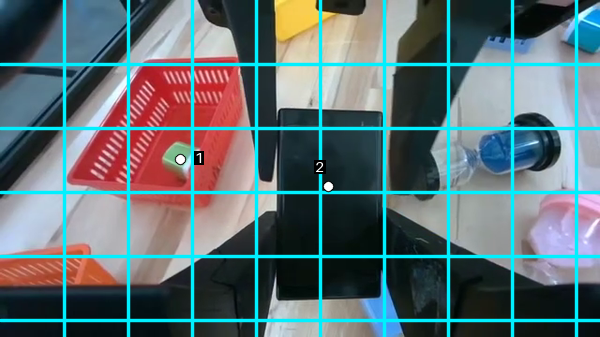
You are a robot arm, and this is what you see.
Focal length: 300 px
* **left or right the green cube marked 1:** left
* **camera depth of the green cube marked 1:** 10.7 inches
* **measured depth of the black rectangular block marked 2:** 3.8 inches
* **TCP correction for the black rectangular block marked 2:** left: 0.1 inches and up: 0.7 inches
